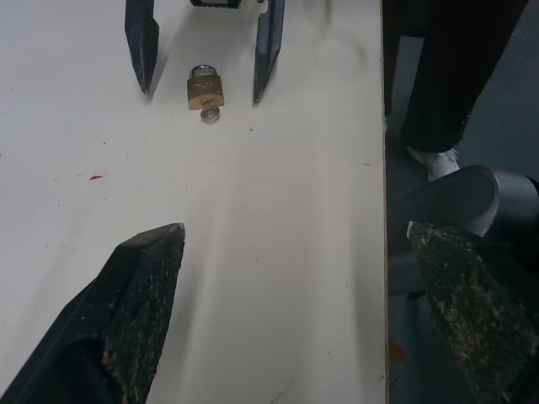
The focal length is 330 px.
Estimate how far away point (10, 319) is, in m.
0.145
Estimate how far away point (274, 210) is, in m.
0.173
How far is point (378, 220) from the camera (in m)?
0.168
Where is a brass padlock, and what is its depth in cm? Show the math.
Location: (205, 86)
Edge pixels: (188, 88), (221, 84)
Size in the image = √((221 − 188)² + (88 − 84)²) = 33 px
Real size ≈ 2.2 cm
Distance = focal length × real size / size in the image = 330 × 2.2 / 33 = 22.0 cm
